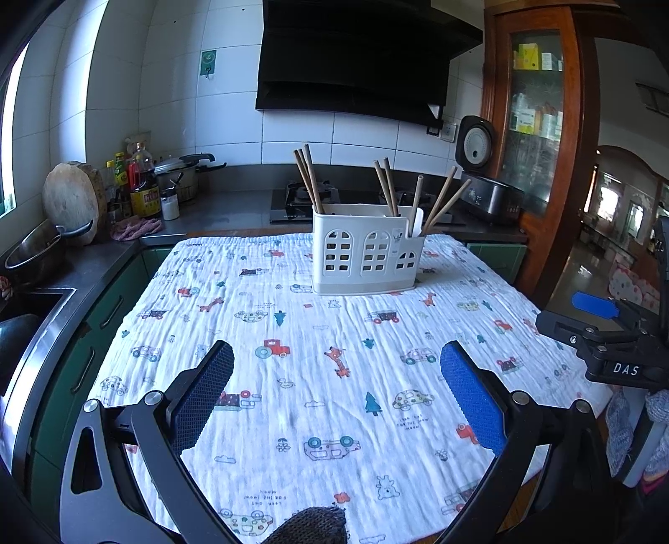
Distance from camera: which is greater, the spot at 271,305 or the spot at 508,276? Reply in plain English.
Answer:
That's the spot at 508,276.
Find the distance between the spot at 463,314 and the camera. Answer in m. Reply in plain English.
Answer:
It's roughly 0.411 m from the lens.
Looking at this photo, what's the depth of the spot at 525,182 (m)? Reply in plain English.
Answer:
The camera is 1.015 m from the spot at 525,182.
